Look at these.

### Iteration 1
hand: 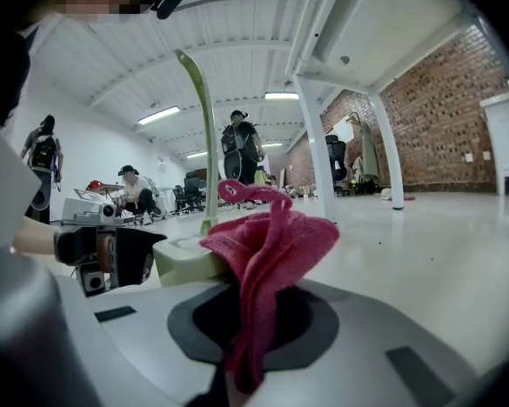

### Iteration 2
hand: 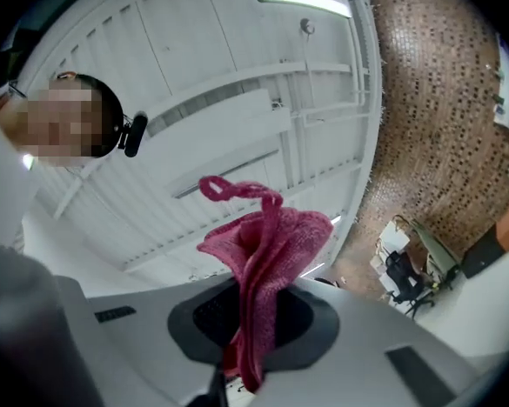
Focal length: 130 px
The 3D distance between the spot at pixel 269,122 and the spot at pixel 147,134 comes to 1.40 metres.
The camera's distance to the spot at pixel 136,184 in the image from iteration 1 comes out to 1.58 metres.
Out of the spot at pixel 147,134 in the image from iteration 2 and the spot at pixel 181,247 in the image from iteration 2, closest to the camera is the spot at pixel 147,134 in the image from iteration 2.
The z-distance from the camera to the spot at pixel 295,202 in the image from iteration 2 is 2.64 metres.
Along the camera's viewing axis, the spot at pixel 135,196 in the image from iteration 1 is 1.55 metres out.
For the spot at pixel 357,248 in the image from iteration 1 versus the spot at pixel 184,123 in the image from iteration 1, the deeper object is the spot at pixel 184,123 in the image from iteration 1.
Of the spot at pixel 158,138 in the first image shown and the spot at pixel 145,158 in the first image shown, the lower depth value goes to the spot at pixel 145,158 in the first image shown.
